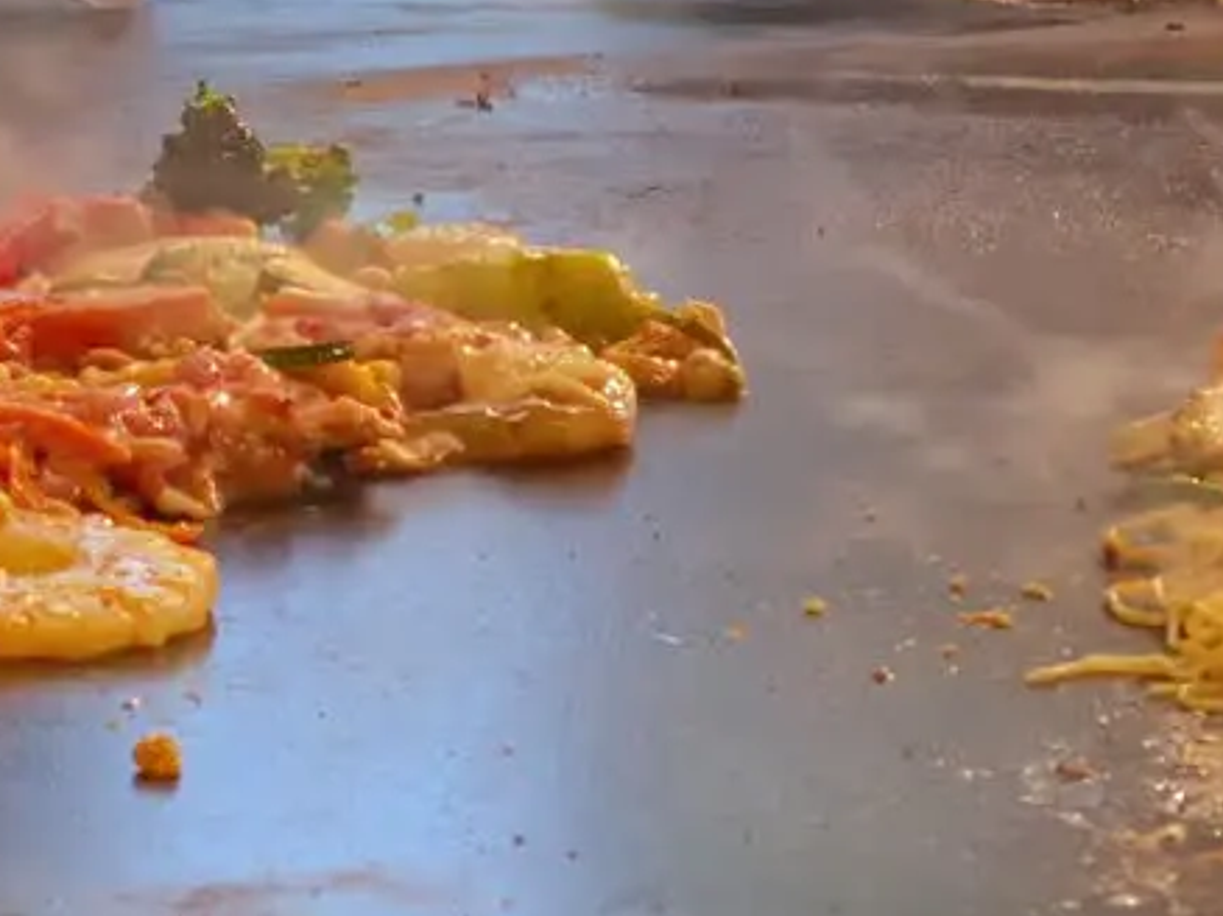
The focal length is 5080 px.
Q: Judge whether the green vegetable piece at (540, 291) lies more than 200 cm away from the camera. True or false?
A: False.
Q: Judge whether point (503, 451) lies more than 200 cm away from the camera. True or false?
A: False.
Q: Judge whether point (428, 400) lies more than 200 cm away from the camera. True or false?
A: False.
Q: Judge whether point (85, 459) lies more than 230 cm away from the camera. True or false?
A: False.
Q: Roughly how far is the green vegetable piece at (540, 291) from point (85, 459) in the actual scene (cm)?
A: Approximately 17.0 cm.
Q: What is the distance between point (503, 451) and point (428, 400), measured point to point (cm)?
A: Just about 2.9 cm.
